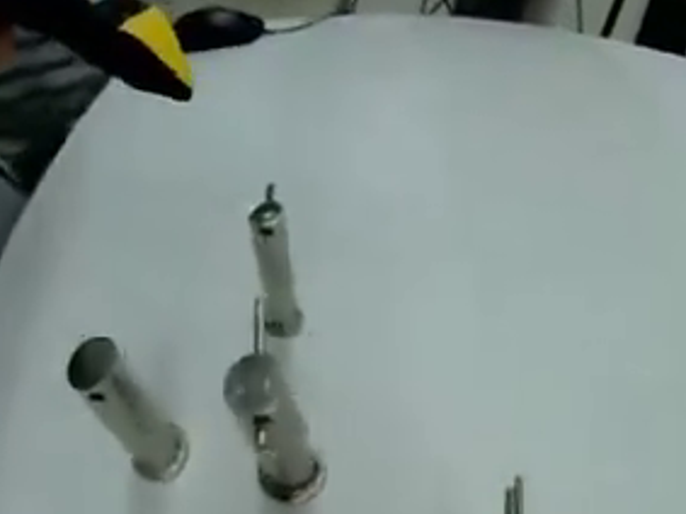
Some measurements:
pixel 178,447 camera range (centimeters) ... 18
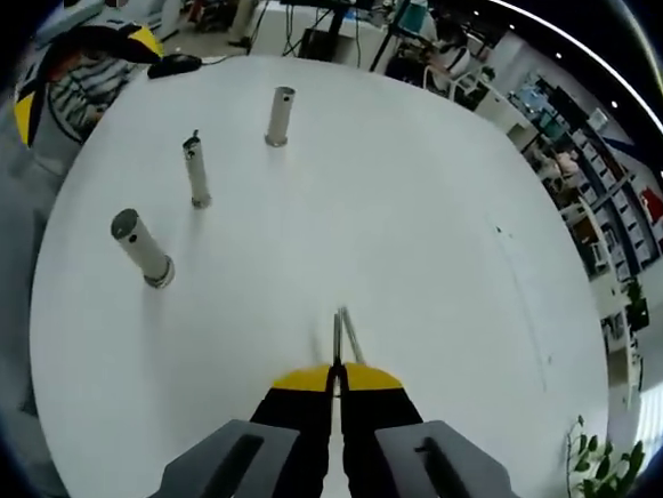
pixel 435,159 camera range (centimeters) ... 34
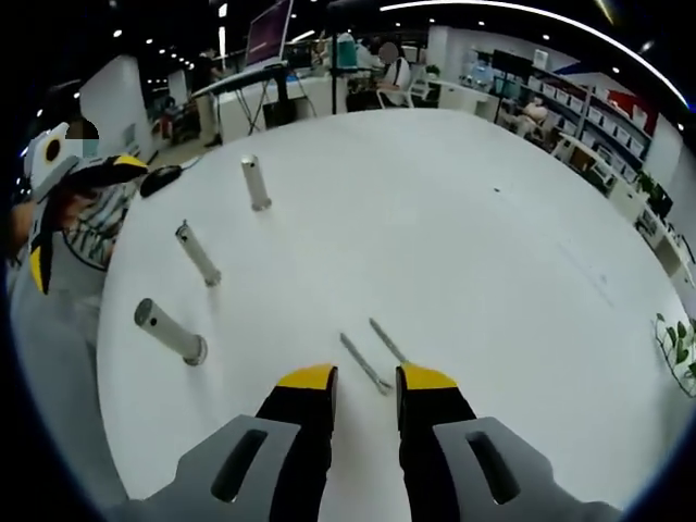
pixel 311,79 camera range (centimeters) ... 149
